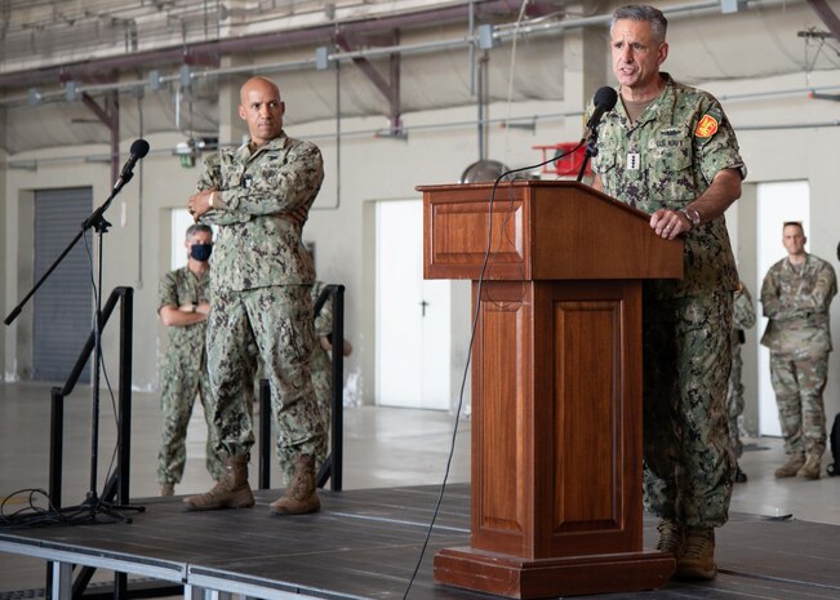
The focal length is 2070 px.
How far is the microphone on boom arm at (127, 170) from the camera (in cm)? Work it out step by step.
Opposite edges: (145, 140), (114, 187)
Physical size across the line of sight ≈ 20.8 cm
Size in pixels = √((145 − 114)² + (187 − 140)²) = 56 px
Distance = focal length × physical size ÷ size in pixels = 2070 × 20.8 ÷ 56 = 768.9 cm
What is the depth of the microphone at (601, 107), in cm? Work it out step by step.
Opposite edges: (608, 85), (588, 137)
Physical size across the line of sight ≈ 14.6 cm
Size in pixels = √((608 − 588)² + (137 − 85)²) = 56 px
Distance = focal length × physical size ÷ size in pixels = 2070 × 14.6 ÷ 56 = 539.7 cm
